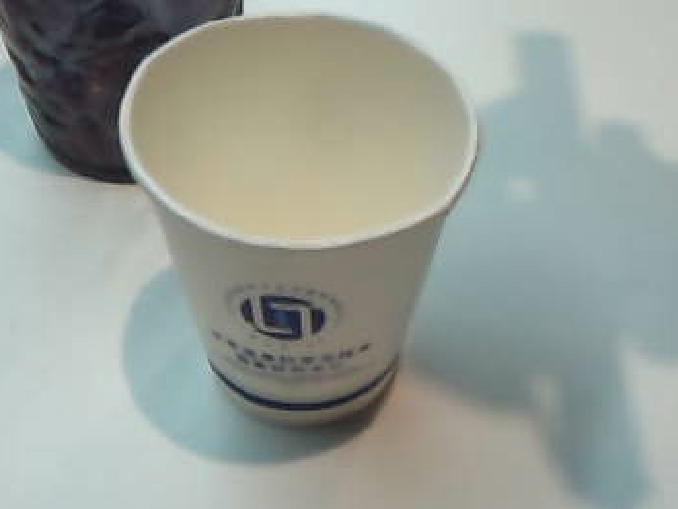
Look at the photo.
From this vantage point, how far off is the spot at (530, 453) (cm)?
about 22.9 centimetres
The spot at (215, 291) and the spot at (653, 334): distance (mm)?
about 138 millimetres
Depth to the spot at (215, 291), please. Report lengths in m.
about 0.182 metres
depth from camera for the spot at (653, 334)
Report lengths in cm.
about 25.5 centimetres
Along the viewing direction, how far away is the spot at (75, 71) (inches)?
about 10.1 inches
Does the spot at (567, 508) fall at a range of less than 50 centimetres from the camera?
yes
